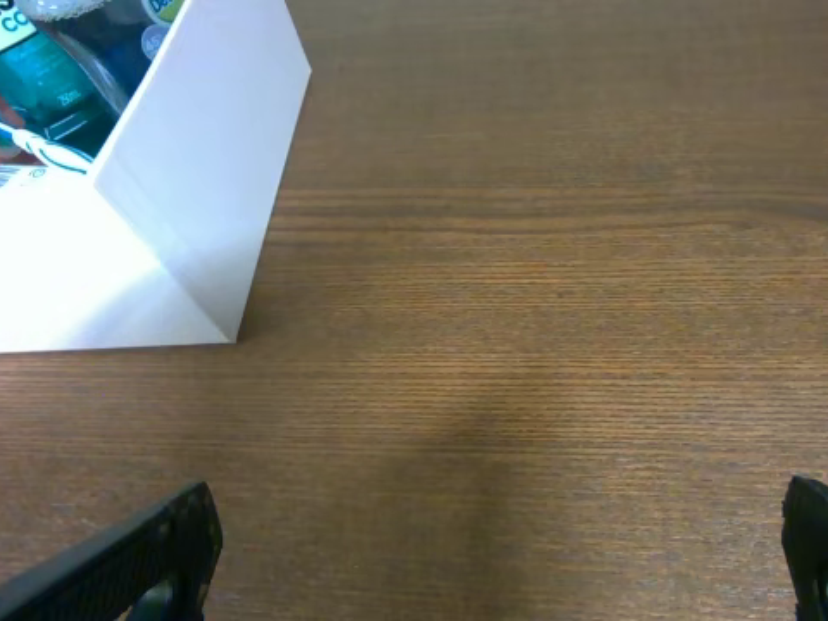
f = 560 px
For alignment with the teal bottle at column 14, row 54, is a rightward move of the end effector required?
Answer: Nope
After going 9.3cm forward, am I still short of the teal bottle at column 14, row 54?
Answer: Yep
